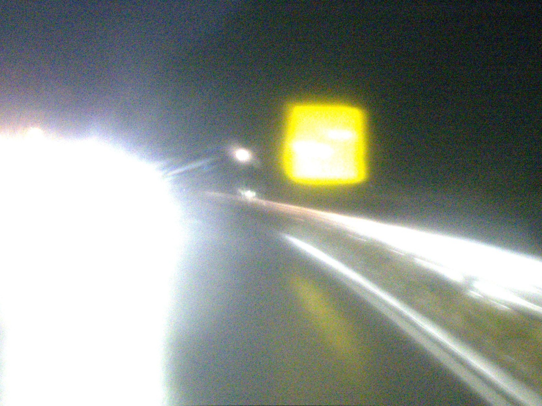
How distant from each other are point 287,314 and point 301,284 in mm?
1278

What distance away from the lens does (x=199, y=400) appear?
8261 mm

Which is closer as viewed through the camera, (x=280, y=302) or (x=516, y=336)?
(x=516, y=336)

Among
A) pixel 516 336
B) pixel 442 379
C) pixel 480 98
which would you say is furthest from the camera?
pixel 480 98

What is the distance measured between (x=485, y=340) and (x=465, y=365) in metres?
0.76

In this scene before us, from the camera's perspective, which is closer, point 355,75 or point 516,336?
point 516,336

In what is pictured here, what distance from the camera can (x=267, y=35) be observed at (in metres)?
44.6

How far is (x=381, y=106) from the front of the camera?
147ft

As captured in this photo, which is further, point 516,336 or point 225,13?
point 225,13

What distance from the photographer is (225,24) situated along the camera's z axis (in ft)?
146

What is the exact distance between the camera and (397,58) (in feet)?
146

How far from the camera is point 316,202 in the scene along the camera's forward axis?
45.0 metres

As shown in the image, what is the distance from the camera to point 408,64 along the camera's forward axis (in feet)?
146

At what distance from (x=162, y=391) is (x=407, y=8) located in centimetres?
3723

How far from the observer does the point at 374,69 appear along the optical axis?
146 ft

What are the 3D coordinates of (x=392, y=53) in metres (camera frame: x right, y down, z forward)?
(4.65, -5.69, 44.47)

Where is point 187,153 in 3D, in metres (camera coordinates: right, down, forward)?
(-4.36, -2.57, 60.33)

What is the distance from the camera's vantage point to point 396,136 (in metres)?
44.8

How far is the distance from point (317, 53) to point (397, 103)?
3614 millimetres

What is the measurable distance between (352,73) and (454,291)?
31.0 metres

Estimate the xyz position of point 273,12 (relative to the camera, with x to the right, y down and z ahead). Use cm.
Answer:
(10, -727, 4449)

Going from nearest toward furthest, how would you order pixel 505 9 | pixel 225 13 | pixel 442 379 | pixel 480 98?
1. pixel 442 379
2. pixel 505 9
3. pixel 480 98
4. pixel 225 13

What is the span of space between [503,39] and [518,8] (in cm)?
634
